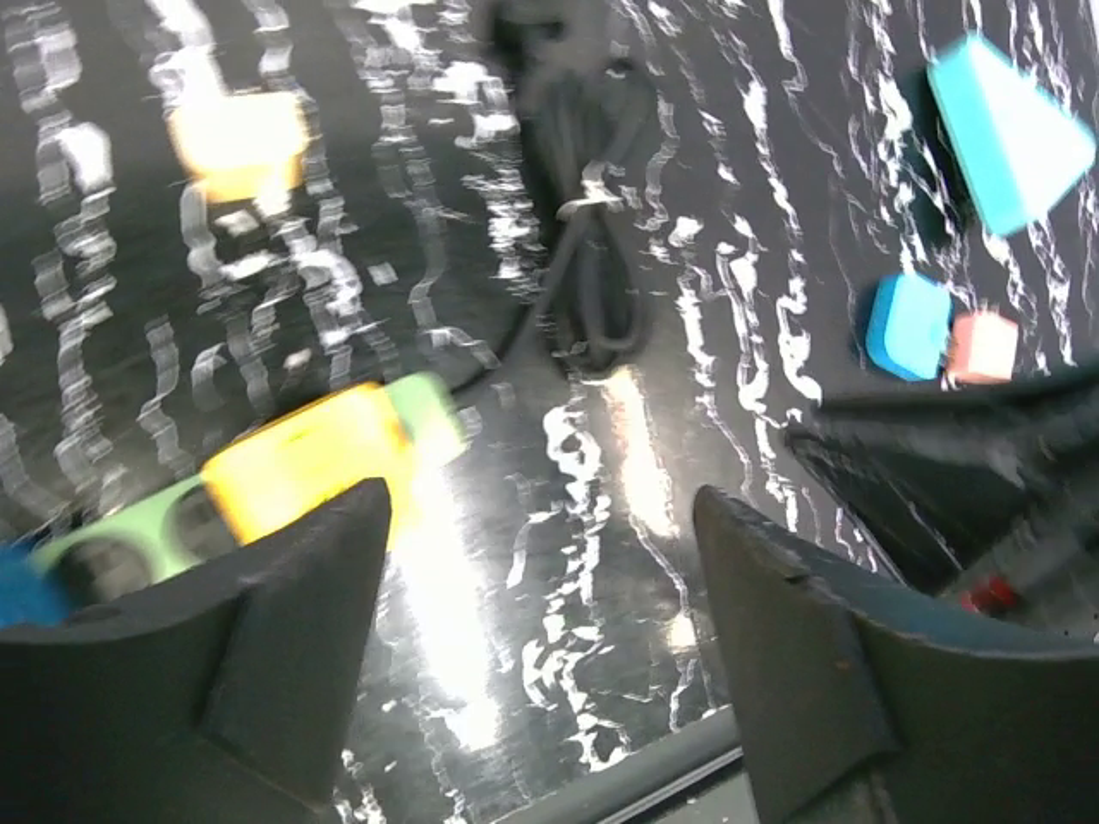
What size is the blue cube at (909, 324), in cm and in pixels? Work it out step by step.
Real size ~ 7.1 cm
Edge pixels: (899, 376), (920, 276)
Size in pixels = sqrt((920 - 899)**2 + (376 - 276)**2) = 102 px
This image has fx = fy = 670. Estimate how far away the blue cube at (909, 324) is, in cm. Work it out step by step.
Distance = focal length * real size / size in pixels = 670 * 7.1 / 102 = 46.6 cm
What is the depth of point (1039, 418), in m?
0.19
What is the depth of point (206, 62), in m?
0.31
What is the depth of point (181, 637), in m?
0.07
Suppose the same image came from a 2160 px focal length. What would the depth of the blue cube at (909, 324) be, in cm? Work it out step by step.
Distance = focal length * real size / size in pixels = 2160 * 7.1 / 102 = 150.4 cm
